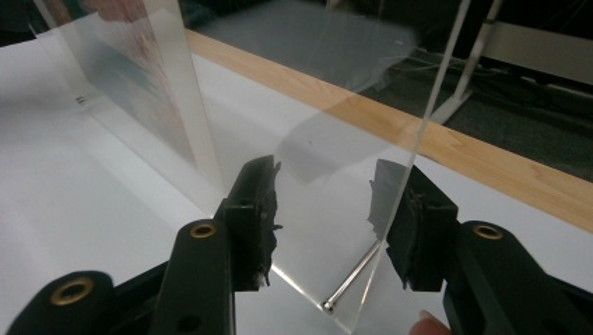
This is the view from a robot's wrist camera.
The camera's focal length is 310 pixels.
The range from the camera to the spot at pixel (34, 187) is 23.5 centimeters.
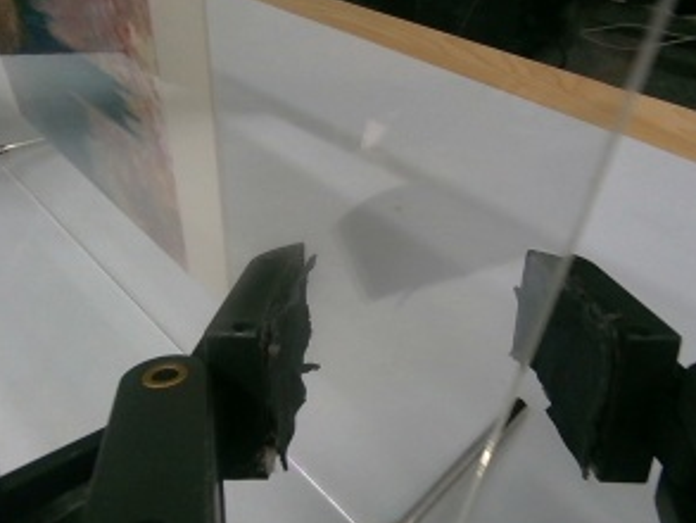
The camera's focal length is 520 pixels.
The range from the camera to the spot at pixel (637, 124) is 33.5 centimeters.
